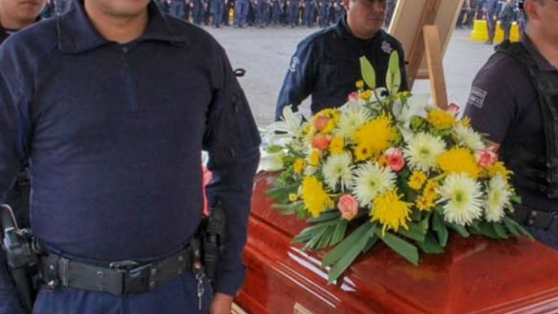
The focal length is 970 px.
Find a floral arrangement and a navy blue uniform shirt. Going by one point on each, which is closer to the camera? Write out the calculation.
Floral arrangement: at (386, 174), depth ≈ 233.3 cm
Navy blue uniform shirt: at (516, 112), depth ≈ 284.7 cm
Compare the depths: 233.3 < 284.7
Closer: floral arrangement
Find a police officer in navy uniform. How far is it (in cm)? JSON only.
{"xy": [545, 111], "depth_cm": 282.6}
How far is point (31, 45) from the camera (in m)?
2.154
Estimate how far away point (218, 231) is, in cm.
231.5
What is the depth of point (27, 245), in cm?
216.3
